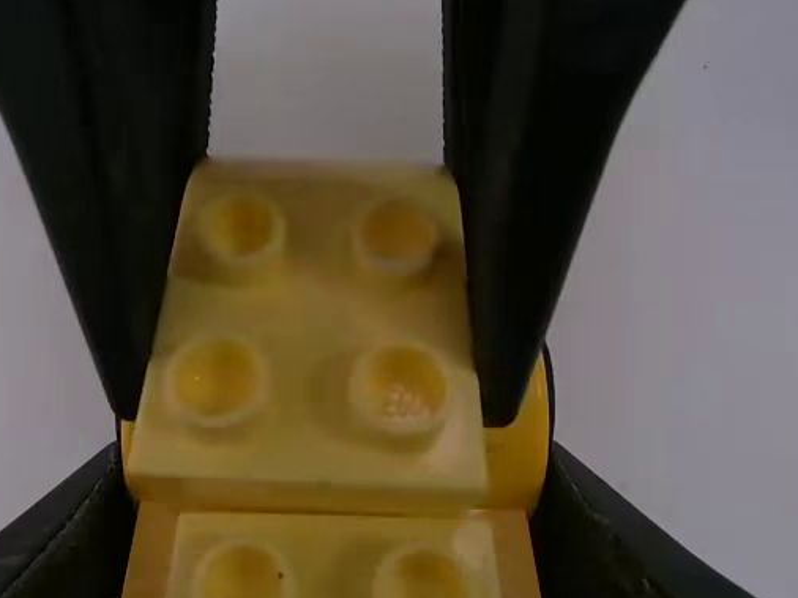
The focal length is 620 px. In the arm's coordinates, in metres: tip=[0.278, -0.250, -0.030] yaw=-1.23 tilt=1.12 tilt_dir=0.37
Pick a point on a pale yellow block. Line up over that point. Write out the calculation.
Pale yellow block: pixel (248, 570)
Spot straight below the gripper: (322, 480)
Gap right in the image ≈ -0.005 m
Gap up in the image ≈ -0.020 m
Image right, in the arm's axes = (cos(yaw), sin(yaw)) = (cos(-1.23), sin(-1.23)) = (0.334, -0.942)
Image up, in the arm's axes = (-sin(yaw), cos(yaw)) = (0.942, 0.334)
Move = gap right * image right + gap up * image up = -0.005 * (0.334, -0.942) + (-0.020) * (0.942, 0.334) = (-0.021, -0.002) m
New position = tip + move = (0.278, -0.250) + (-0.021, -0.002) = (0.257, -0.252) m
Length of the move = sqrt((-0.021)^2 + (-0.002)^2) = 0.021 m
Lined up before moving (within 0.02 m)? 0.021 >= 0.02, so no
